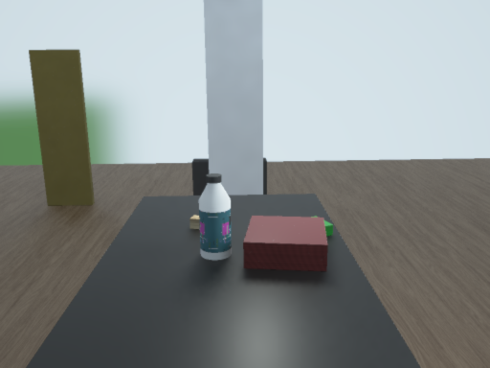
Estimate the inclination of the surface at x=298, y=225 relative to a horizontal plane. 0°
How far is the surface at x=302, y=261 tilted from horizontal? 90°
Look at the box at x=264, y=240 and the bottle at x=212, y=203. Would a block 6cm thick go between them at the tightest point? no
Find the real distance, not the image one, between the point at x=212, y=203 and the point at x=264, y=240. 12cm
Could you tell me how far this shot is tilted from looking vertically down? 75°
